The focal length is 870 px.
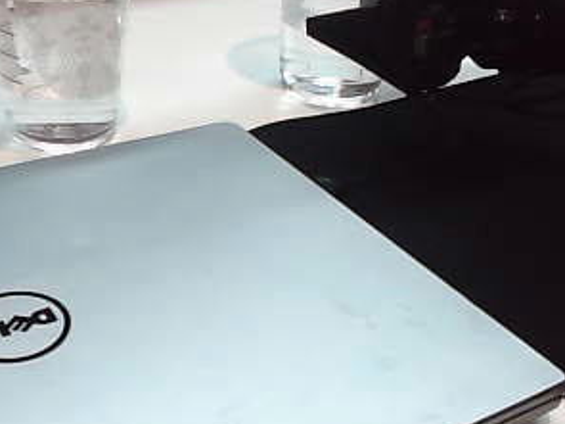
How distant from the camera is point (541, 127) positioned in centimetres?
53.7

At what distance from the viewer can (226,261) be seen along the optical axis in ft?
1.17

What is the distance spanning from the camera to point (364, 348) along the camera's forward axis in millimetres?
319

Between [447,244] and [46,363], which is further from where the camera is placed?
[447,244]

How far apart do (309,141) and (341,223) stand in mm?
114

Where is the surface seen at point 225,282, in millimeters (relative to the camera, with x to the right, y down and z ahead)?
(-23, 28, 344)

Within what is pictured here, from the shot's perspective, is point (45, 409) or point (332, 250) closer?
point (45, 409)

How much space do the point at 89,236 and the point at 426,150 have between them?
0.706 ft

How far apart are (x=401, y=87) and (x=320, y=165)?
0.06 metres

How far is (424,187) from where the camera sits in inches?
18.05

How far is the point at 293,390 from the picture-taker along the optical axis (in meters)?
0.30

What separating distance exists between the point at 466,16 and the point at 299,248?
0.17 metres

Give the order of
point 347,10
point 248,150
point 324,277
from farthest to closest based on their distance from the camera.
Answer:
point 347,10, point 248,150, point 324,277

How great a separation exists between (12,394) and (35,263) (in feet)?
0.25

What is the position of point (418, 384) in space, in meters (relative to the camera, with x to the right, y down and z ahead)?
(0.047, 0.060, 0.306)

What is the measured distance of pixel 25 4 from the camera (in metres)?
0.42

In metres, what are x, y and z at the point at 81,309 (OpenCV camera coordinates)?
(-0.075, 0.037, 0.320)

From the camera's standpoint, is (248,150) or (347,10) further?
(347,10)

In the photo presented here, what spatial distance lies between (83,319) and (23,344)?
0.080 feet

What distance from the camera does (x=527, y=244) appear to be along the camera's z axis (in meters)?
0.42

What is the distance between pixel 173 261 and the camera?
353mm

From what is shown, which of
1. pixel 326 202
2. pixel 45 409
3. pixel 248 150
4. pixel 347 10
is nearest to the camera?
pixel 45 409

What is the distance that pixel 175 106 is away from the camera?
52.8 cm
